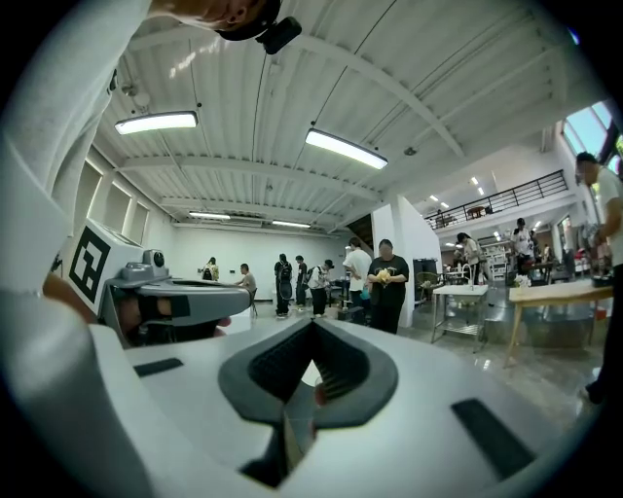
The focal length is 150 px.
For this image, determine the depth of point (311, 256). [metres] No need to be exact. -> 4.51 metres, roughly.
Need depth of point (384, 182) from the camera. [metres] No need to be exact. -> Point (384, 182) sits about 2.42 metres away.
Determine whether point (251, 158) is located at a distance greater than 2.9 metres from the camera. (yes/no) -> no
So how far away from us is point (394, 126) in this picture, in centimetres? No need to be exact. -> Close to 127 centimetres.
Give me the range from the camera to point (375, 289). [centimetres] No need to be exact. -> Approximately 165 centimetres.
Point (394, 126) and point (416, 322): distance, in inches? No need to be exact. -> roughly 113 inches
